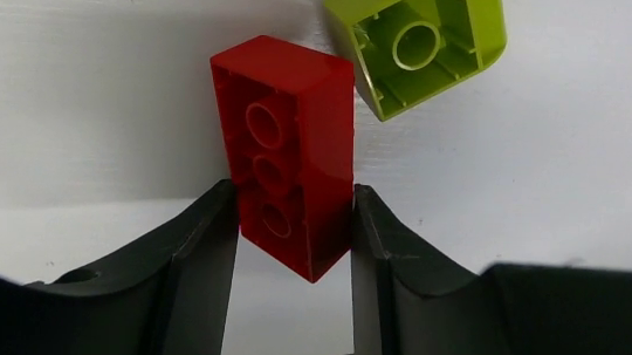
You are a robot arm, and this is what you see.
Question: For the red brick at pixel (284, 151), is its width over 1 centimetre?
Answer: Yes

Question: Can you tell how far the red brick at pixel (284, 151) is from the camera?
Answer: 0.116 metres, roughly.

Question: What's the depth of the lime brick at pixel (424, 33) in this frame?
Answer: It's roughly 0.119 metres from the lens.

